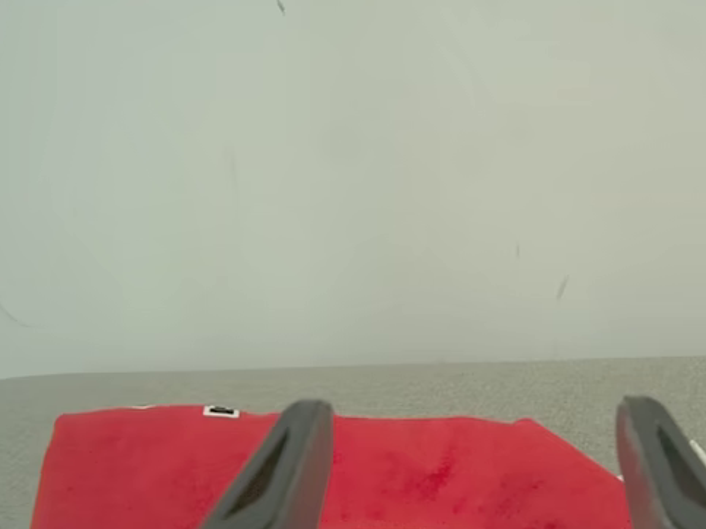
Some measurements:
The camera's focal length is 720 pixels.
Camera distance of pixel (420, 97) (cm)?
55.5cm.
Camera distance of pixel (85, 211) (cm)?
71.4cm.
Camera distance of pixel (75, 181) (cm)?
70.7cm.
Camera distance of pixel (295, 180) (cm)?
61.9cm.
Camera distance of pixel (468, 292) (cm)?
59.6cm.
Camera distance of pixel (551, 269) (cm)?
56.1cm.
